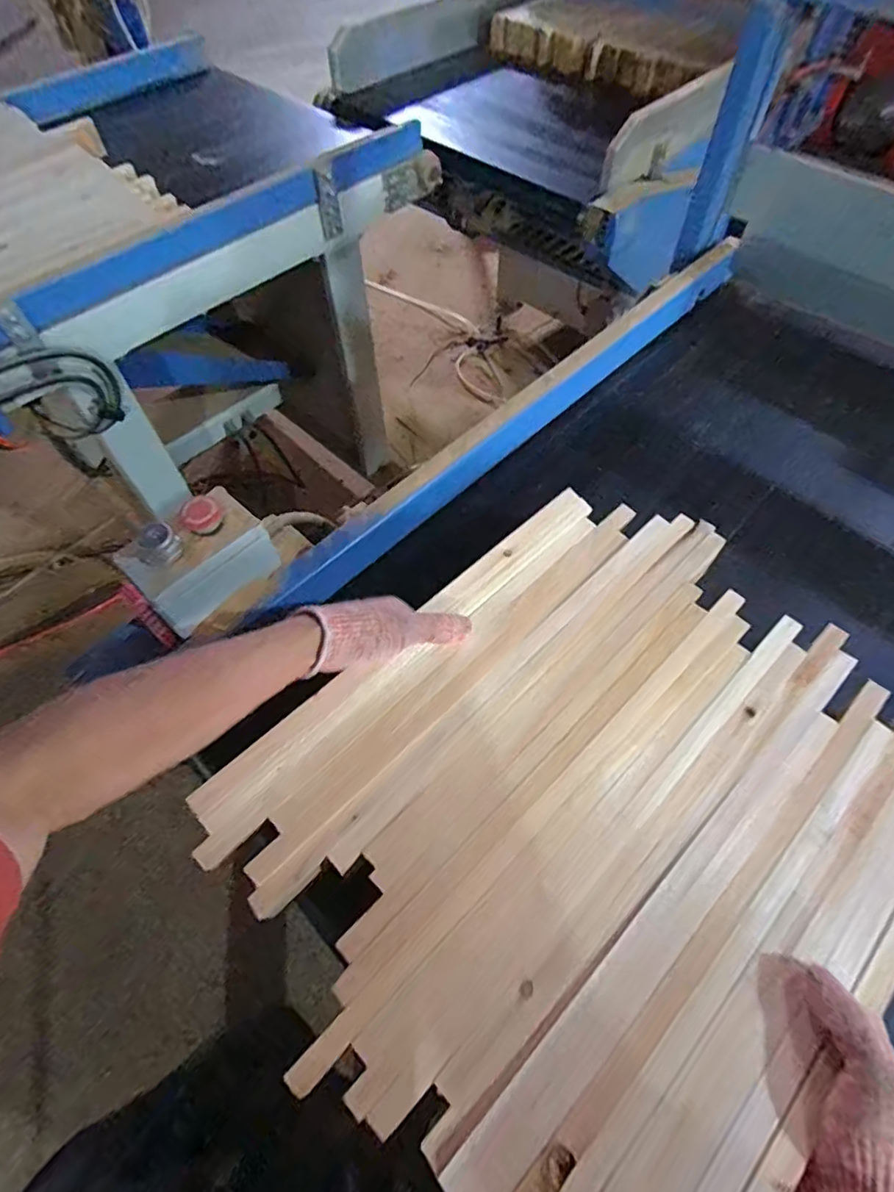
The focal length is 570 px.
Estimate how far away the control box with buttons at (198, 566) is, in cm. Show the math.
Edge pixels: (148, 608), (261, 522)
Actual size ≈ 14.0 cm
Size in pixels = √((261 − 148)² + (608 − 522)²) = 142 px
Depth = focal length × actual size ÷ size in pixels = 570 × 14.0 ÷ 142 = 56.2 cm
